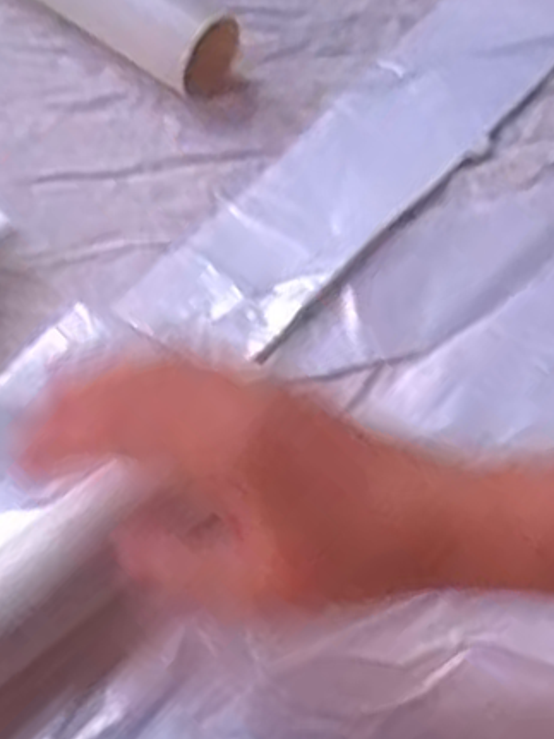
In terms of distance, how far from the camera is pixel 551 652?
0.40 m

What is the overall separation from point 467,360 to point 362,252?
70 millimetres

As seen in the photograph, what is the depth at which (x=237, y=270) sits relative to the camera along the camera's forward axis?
1.619 ft

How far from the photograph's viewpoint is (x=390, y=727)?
0.38 meters

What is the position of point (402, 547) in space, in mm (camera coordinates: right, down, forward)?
(35, 50, 317)

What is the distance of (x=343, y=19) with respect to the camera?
591mm

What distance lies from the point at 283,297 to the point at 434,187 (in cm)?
9.3

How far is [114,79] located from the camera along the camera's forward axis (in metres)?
0.56

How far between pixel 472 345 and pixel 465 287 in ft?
0.11

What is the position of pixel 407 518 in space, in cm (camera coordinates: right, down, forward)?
(3.6, 4.1, 31.6)

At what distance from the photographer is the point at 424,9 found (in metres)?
0.60

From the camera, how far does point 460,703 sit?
38.9 centimetres

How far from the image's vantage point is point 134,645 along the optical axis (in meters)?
0.39

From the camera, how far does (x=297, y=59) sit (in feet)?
1.90

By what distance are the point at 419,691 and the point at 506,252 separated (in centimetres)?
20.3

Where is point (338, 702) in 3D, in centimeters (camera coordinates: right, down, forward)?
(2.2, 11.4, 38.3)
